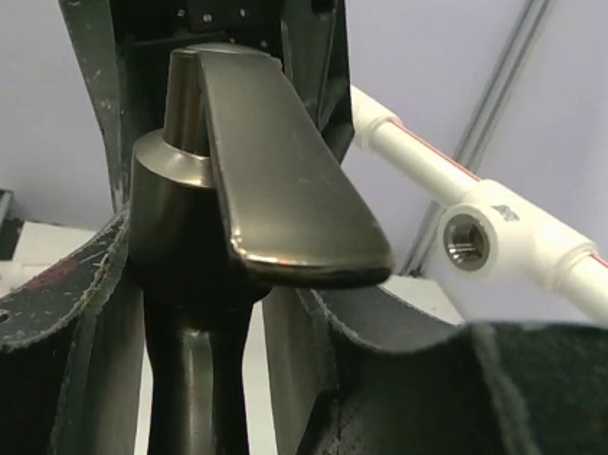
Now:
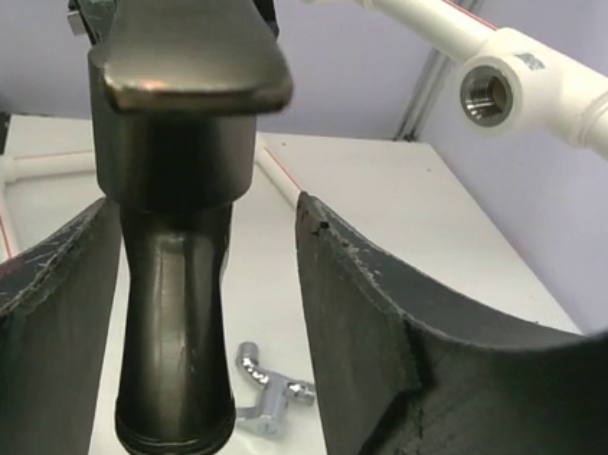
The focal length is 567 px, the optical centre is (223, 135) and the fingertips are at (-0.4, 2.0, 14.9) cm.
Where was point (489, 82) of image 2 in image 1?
[470, 230]
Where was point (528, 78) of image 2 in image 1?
[503, 229]
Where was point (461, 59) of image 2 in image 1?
[447, 206]
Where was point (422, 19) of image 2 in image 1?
[414, 165]
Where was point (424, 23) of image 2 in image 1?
[415, 169]
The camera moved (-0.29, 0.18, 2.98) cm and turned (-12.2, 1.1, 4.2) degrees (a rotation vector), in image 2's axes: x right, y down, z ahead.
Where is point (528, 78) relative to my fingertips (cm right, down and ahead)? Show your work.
In image 1: (503, 229)
Lens distortion: small
With the camera's turn undone = (503, 229) rotated by (12.2, -1.1, -4.2) degrees = (489, 87)
Shift in x = 489 - 528 = -39 px
Pixels from centre = 489 - 223 = 266 px
Depth = (focal length × move right - pixels from centre × move ahead) / shift = (567 × (-0.29) - 266 × 2.98) / (-39) = (-164.43 - 792.68) / (-39) = -957.11 / (-39) = 24.5 cm
Right of the camera = (x - centre x) × depth / focal length = (528 - 223) × 24.5 / 567 = 13.2 cm
Down from the camera = (y - centre y) × depth / focal length = (78 - 135) × 24.5 / 567 = -2.5 cm
From the fingertips = (right, down, depth) - fingertips = (13.2, -2.5, 24.5) - (-0.4, 2.0, 14.9) = (13.6, -4.5, 9.6) cm
Would closing now pinch that exact spot? no
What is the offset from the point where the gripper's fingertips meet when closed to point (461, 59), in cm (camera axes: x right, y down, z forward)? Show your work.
In image 1: (447, 206)
Lens distortion: small
With the camera's turn undone = (447, 206) rotated by (12.2, -1.1, -4.2) degrees = (434, 69)
Shift in x = 434 - 461 = -27 px
Pixels from centre = 434 - 223 = 211 px
Depth = (focal length × move right - pixels from centre × move ahead) / shift = (567 × (-0.29) - 211 × 2.98) / (-27) = (-164.43 - 628.78) / (-27) = -793.21 / (-27) = 29.4 cm
Right of the camera ≈ 12.5 cm
Down from the camera ≈ -4.0 cm
From the fingertips = (right, down, depth) - fingertips = (12.5, -4.0, 29.4) - (-0.4, 2.0, 14.9) = (12.9, -6.0, 14.5) cm
Would closing now pinch that exact spot? no
